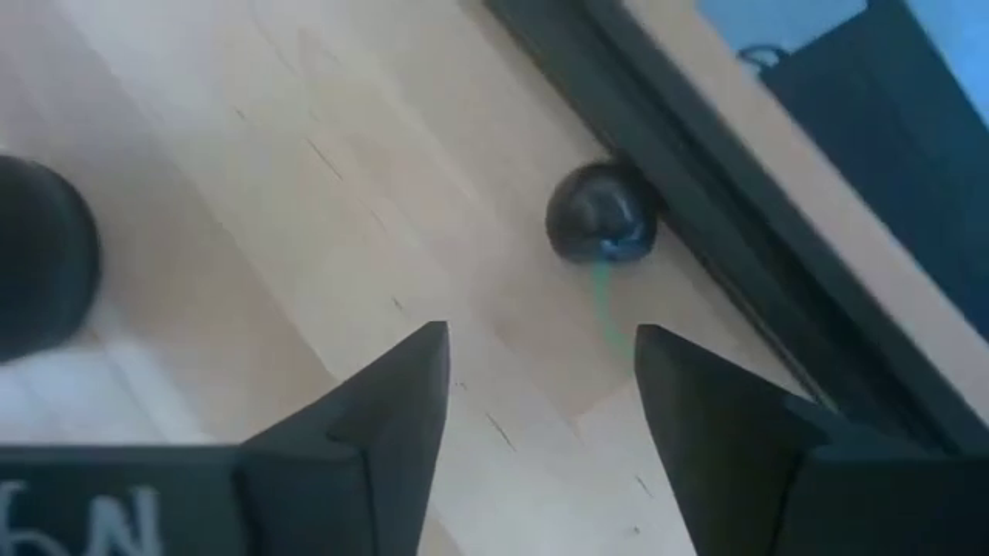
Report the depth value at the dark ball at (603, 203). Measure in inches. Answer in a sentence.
The estimated depth of the dark ball at (603, 203) from the camera is 4.4 in.

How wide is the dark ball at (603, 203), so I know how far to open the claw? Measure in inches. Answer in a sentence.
The estimated width of the dark ball at (603, 203) is 1.0 in.

